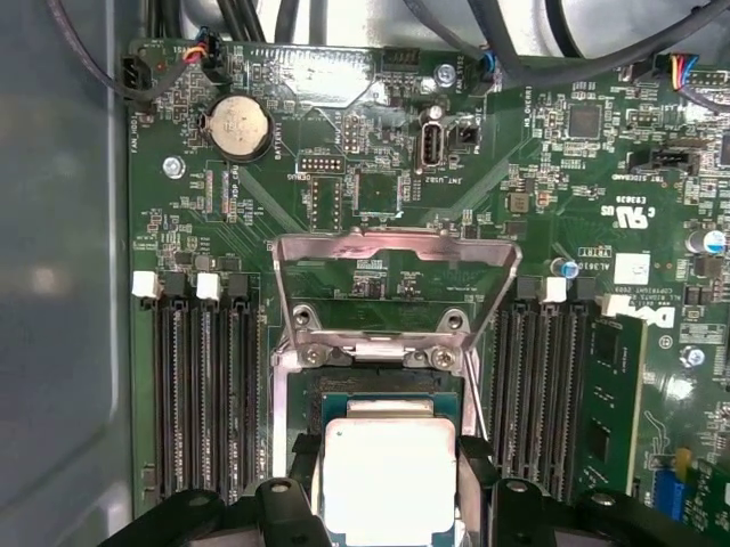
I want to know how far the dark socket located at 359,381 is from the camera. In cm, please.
The camera is 15.7 centimetres from the dark socket located at 359,381.

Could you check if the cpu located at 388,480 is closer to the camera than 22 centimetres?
yes

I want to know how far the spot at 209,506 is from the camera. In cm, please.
That's 9.8 centimetres.

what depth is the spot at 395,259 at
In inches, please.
It's 6.6 inches away.

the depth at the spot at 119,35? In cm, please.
The camera is 15.1 centimetres from the spot at 119,35.

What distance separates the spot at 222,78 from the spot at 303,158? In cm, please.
Roughly 3.8 centimetres.

